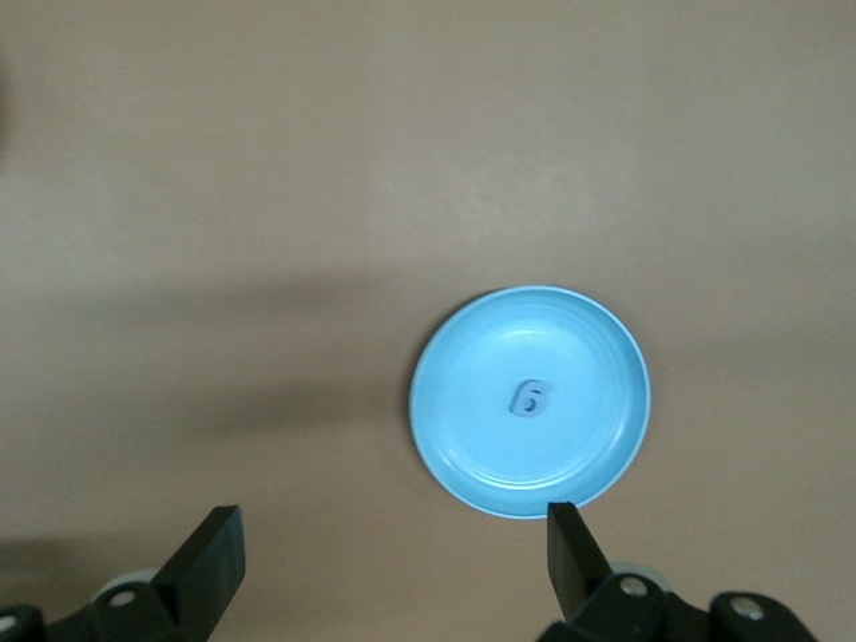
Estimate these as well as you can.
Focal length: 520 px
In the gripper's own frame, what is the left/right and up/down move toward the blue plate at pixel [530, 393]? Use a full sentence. To center the blue plate at pixel [530, 393] on the tool axis, the gripper moves 9.7 cm right and 3.1 cm down.
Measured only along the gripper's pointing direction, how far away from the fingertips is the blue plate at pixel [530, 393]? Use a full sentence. Along the tool axis, the blue plate at pixel [530, 393] sits beyond the tool tip by 26.8 cm.
